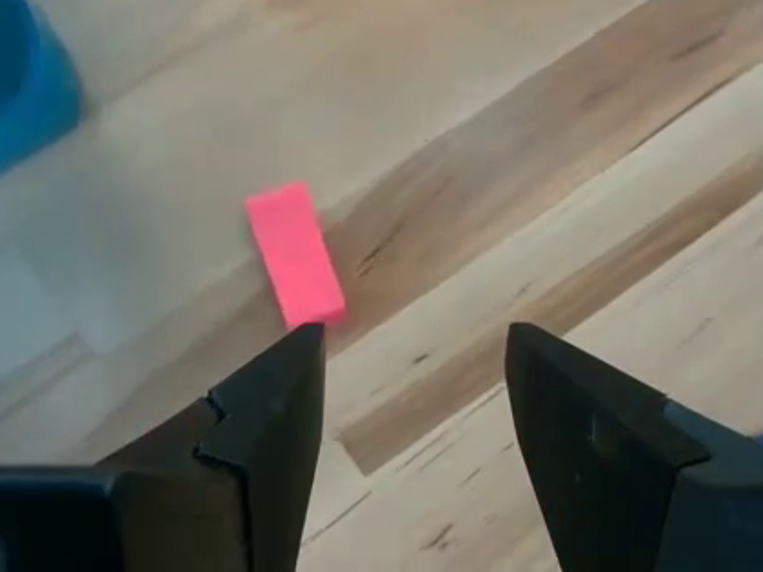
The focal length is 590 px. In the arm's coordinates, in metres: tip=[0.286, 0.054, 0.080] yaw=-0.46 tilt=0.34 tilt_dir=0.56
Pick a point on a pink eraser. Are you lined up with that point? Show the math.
Pink eraser: pixel (293, 253)
Spot straight below the gripper: (351, 289)
Gap right in the image ≈ -0.020 m
Gap up in the image ≈ 0.013 m
Image right, in the arm's axes = (cos(yaw), sin(yaw)) = (cos(-0.46), sin(-0.46)) = (0.896, -0.444)
Image up, in the arm's axes = (-sin(yaw), cos(yaw)) = (0.444, 0.896)
Move = gap right × image right + gap up × image up = -0.020 × (0.896, -0.444) + 0.013 × (0.444, 0.896) = (-0.012, 0.021) m
Target = tip + move = (0.286, 0.054) + (-0.012, 0.021) = (0.274, 0.075) m
Length of the move = √((-0.012)² + 0.021²) = 0.024 m
Lined up (within 0.02 m)? 0.024 ≥ 0.02, so no
